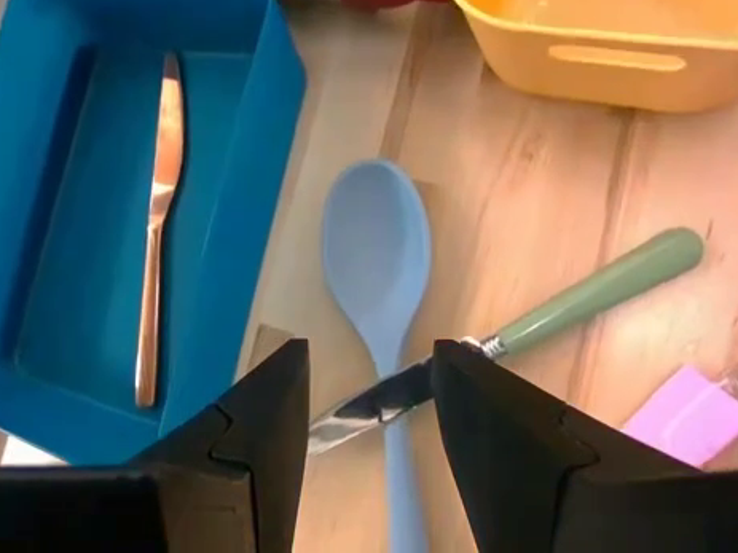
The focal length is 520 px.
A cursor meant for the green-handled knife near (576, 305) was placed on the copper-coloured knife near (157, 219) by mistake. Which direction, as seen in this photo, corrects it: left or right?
Right.
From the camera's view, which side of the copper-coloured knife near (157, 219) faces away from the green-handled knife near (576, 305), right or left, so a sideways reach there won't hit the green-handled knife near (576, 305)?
Left.
